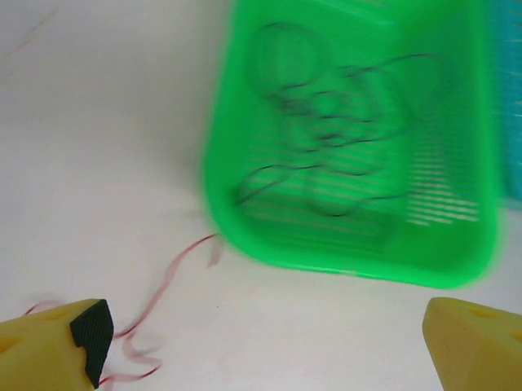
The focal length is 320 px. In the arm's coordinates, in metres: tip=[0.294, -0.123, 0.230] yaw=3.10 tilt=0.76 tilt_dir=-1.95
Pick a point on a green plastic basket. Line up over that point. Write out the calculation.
Green plastic basket: at (351, 160)
Where the gripper would land: (196, 292)
Offset right in the picture ≈ 0.164 m
Offset up in the picture ≈ 0.140 m
Picture right, in the arm's axes = (cos(yaw), sin(yaw)) = (cos(3.10), sin(3.10)) = (-0.999, 0.042)
Picture up, in the arm's axes = (-sin(yaw), cos(yaw)) = (-0.042, -0.999)
Move = offset right × picture right + offset up × picture up = 0.164 × (-0.999, 0.042) + 0.140 × (-0.042, -0.999) = (-0.170, -0.133) m
Target = tip + move = (0.294, -0.123) + (-0.170, -0.133) = (0.124, -0.256) m
Distance to move = √((-0.170)² + (-0.133)²) = 0.216 m
Lined up already (within 0.02 m)? 0.216 ≥ 0.02, so no
